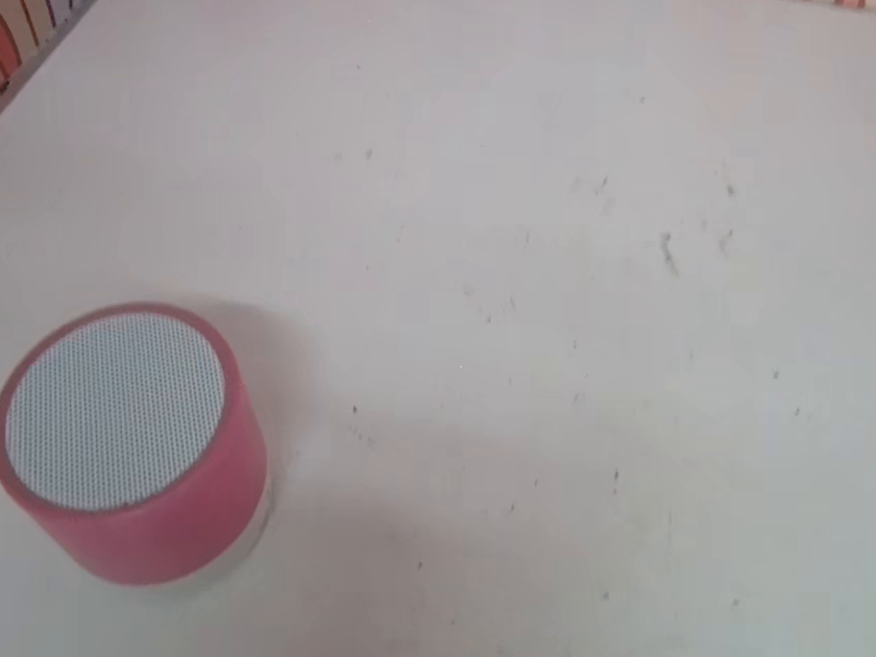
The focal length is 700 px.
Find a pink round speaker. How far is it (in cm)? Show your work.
Pixel: (127, 434)
Edges: (81, 318), (175, 579)
Apparent span = sqrt((175 - 81)^2 + (579 - 318)^2) = 277 px
True span: about 7.1 cm
Depth = focal length * true span / apparent span = 700 * 7.1 / 277 = 17.9 cm
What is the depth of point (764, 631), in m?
0.21
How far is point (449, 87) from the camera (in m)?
0.35
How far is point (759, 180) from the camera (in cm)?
32.5
